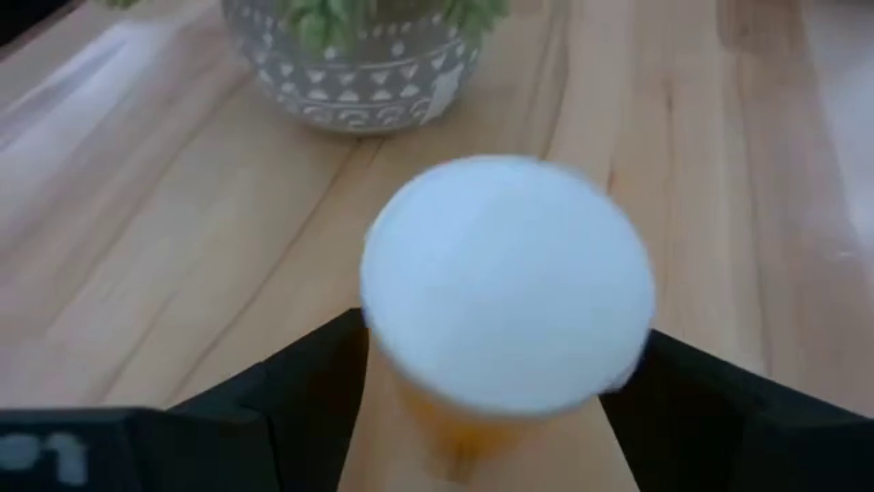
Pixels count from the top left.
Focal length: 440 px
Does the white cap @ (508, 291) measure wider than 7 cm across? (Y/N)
N

